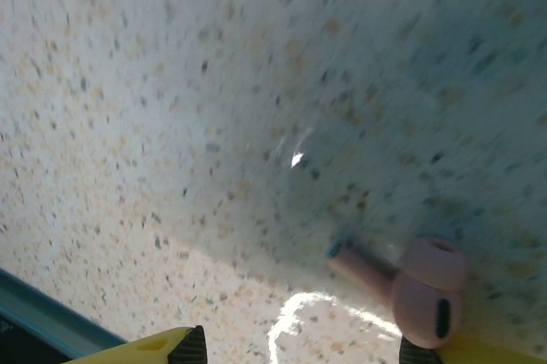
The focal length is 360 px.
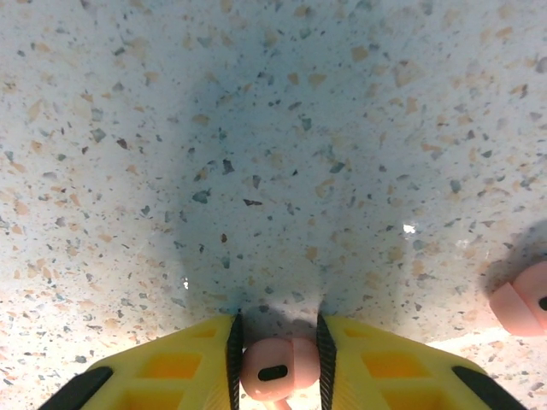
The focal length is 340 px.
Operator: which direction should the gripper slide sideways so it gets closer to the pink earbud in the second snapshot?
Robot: right
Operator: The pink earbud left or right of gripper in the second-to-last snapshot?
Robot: right
